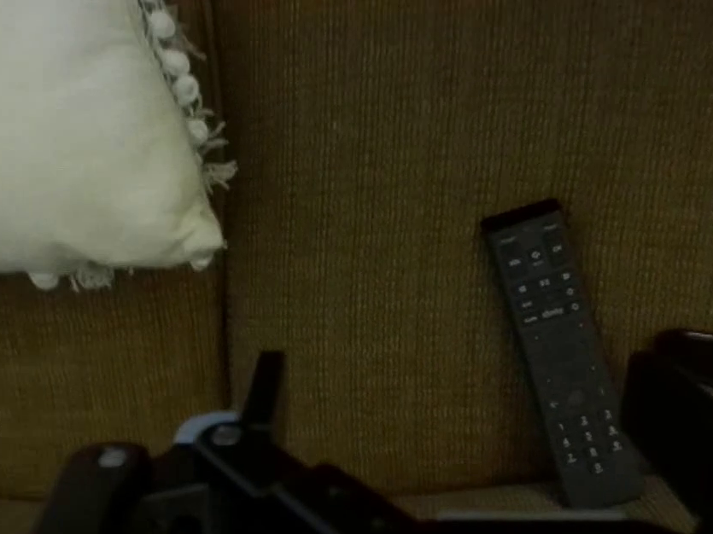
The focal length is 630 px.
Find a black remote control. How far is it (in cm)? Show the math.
Pixel: (556, 349)
Edges: (518, 208), (608, 506)
Span in the image = sqrt((608 - 518)**2 + (506 - 208)**2) = 311 px
Actual span ~ 17.9 cm
Distance = focal length * actual span / span in the image = 630 * 17.9 / 311 = 36.3 cm
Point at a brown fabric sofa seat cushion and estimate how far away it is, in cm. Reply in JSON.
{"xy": [373, 214], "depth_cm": 38.0}
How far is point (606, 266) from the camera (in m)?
0.366
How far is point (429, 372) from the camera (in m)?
0.393
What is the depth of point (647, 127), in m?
0.348
